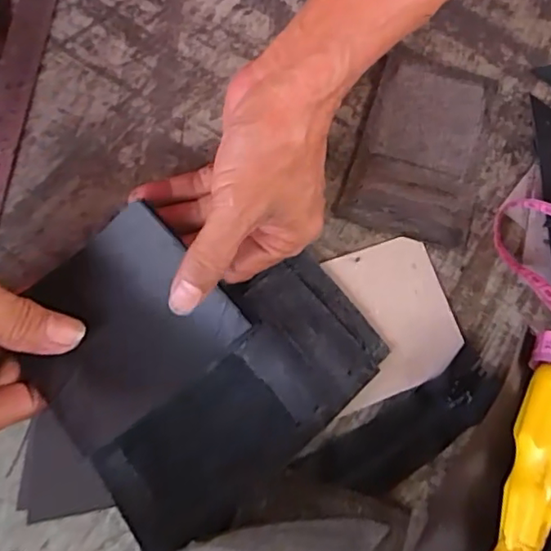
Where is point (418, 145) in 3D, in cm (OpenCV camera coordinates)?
(9.1, -8.3, 34.1)

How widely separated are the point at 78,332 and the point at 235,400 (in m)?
0.085

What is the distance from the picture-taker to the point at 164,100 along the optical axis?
0.370 meters

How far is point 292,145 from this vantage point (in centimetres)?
26.4

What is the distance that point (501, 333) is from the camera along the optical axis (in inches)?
12.37

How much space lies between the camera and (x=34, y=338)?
0.305 metres

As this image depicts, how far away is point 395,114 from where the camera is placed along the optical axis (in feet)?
1.137

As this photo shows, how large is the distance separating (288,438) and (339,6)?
0.696ft

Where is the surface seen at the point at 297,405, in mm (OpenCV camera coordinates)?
(15, 60, 308)

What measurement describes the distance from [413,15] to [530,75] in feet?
0.487

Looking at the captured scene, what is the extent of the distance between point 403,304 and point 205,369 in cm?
10.9

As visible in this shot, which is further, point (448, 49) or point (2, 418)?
point (448, 49)

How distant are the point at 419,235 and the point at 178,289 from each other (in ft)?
0.450

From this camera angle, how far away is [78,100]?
376 millimetres

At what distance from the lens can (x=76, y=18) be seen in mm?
394

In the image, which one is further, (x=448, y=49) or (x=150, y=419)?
(x=448, y=49)

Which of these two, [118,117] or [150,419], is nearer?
[150,419]

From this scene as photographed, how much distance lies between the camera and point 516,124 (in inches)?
13.49

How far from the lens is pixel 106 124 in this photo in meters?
0.370

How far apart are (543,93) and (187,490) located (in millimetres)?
309

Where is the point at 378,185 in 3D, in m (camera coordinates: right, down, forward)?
(0.064, -0.057, 0.336)
